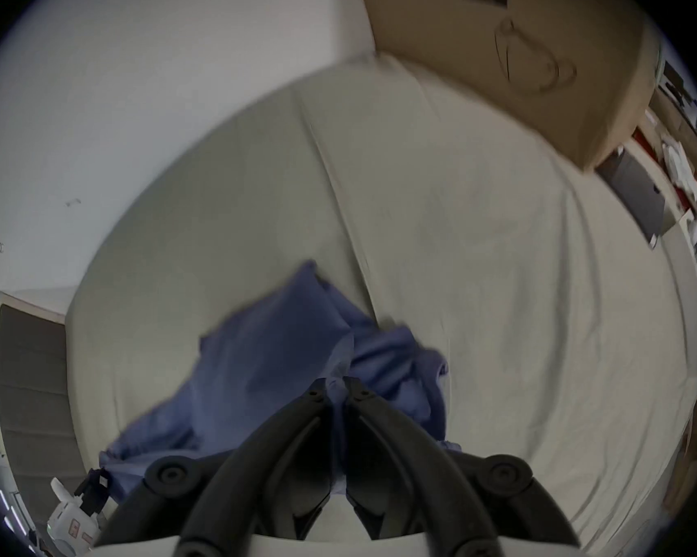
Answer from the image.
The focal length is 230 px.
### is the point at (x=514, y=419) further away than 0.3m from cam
no

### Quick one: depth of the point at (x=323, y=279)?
That's 0.208m.

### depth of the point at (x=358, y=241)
Looks like 0.214m.

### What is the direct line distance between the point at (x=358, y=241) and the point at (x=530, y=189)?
That's roughly 0.205m.

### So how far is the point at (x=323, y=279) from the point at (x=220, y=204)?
It's about 0.193m.

